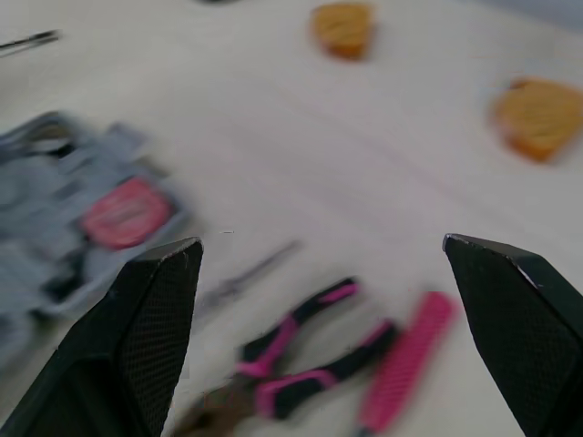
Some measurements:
- depth excess of the spot at pixel (66, 158) over the spot at pixel (536, 365): 255 mm
- depth of the spot at pixel (345, 46): 437 mm
- the spot at pixel (3, 304) depth (from camera): 225 mm
- farther from camera (the spot at pixel (554, 129) vs the spot at pixel (287, 408)): The spot at pixel (554, 129)
- distance between the spot at pixel (35, 117) and the spot at pixel (345, 46): 344 mm
- distance from camera to the spot at pixel (35, 117): 334 mm
